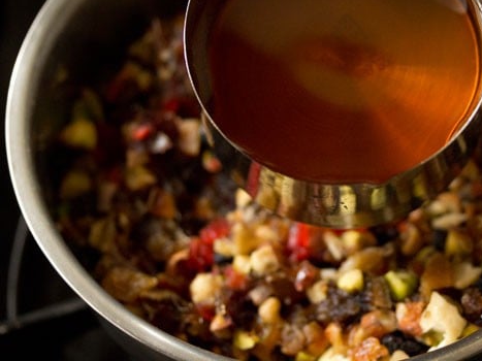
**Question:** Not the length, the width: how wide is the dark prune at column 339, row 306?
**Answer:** About 0.01 m.

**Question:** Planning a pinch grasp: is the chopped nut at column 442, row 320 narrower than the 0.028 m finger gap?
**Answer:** Yes.

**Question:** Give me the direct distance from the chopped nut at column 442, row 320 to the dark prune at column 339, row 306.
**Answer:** About 0.03 m.

